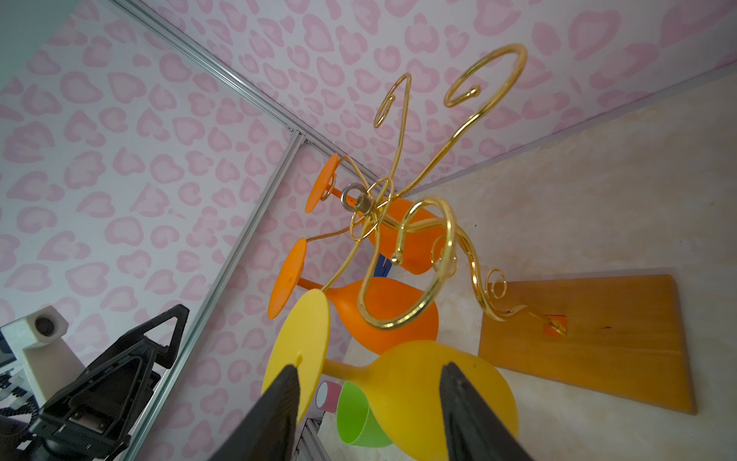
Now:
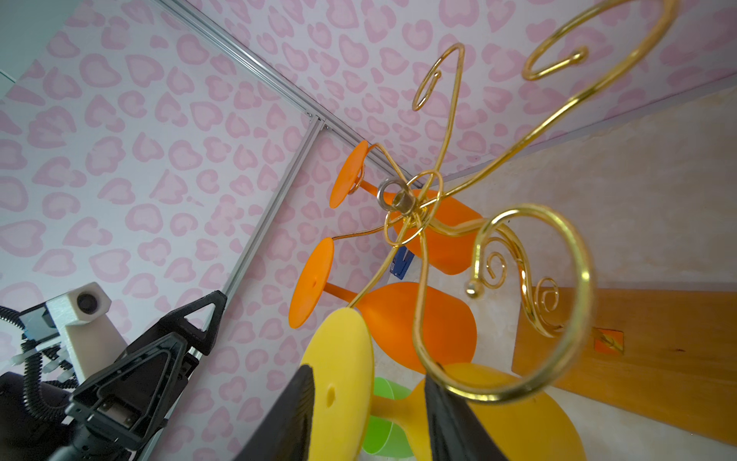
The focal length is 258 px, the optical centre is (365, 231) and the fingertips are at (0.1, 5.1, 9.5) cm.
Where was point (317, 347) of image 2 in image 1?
[288, 326]
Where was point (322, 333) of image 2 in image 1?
[293, 315]
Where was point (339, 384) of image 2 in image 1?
[306, 350]
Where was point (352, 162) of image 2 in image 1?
[324, 172]
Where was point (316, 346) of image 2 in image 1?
[288, 326]
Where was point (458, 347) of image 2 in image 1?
[421, 331]
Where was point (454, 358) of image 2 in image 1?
[415, 337]
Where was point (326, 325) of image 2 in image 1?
[297, 306]
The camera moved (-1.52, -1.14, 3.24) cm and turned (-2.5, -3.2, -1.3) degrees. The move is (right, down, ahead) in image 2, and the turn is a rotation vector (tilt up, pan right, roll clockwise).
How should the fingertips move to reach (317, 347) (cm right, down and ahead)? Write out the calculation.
Same point in image 1: (288, 326)
Lens distortion: small
Corrected for the turn = (288, 326) rotated by (2.5, 3.2, 1.3) degrees = (303, 311)
Shift in y = 311 - 347 = -36 px
Pixels from centre = 311 - 231 = 80 px
Depth = (focal length * move down - pixels from centre * move ahead) / shift = (258 * (-1.14) - 80 * 3.24) / (-36) = (-294.12 - 259.2) / (-36) = -553.32 / (-36) = 15.4 cm
Right of the camera: about -2.9 cm
Down from the camera: about 6.4 cm
Offset = (right, down, depth) - fingertips = (-2.9, 6.4, 15.4) - (0.1, 5.1, 9.5) = (-3.0, 1.3, 5.9) cm
If I closed now, would that point be between the fingertips? no
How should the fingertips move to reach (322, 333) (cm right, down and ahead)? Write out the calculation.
Same point in image 1: (293, 315)
Lens distortion: small
Corrected for the turn = (293, 315) rotated by (2.5, 3.2, 1.3) degrees = (307, 300)
Shift in y = 300 - 333 = -33 px
Pixels from centre = 300 - 231 = 69 px
Depth = (focal length * move down - pixels from centre * move ahead) / shift = (258 * (-1.14) - 69 * 3.24) / (-33) = (-294.12 - 223.56) / (-33) = -517.68 / (-33) = 15.7 cm
Right of the camera: about -2.6 cm
Down from the camera: about 5.8 cm
Offset = (right, down, depth) - fingertips = (-2.6, 5.8, 15.7) - (0.1, 5.1, 9.5) = (-2.7, 0.7, 6.2) cm
If I closed now, would that point be between the fingertips? no
